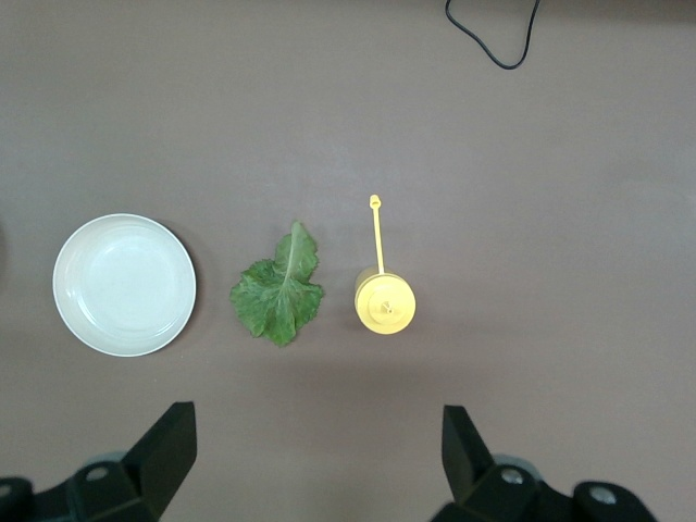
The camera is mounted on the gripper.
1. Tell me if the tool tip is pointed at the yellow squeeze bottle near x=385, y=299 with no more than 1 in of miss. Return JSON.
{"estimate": false}
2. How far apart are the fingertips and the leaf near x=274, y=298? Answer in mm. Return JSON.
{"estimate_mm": 430}
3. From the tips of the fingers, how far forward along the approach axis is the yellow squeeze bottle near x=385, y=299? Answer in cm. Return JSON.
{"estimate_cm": 26.2}
